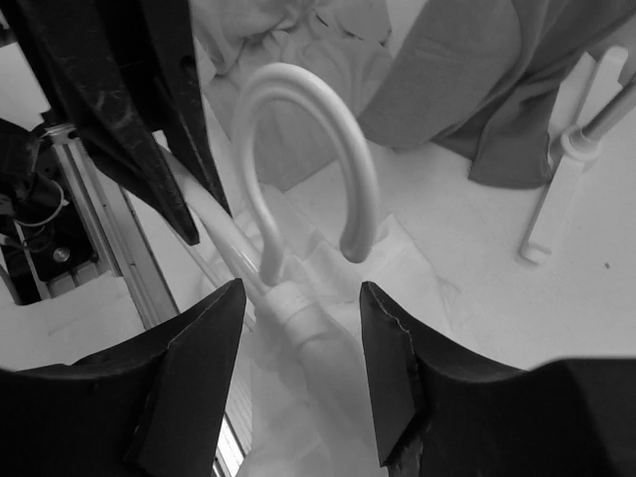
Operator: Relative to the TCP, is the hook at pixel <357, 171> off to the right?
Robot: Yes
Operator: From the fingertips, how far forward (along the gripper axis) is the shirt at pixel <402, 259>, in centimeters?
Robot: 18.3 cm
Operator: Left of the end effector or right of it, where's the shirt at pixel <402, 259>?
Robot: Right
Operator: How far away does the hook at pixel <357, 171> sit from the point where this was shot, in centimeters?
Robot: 9.4 cm
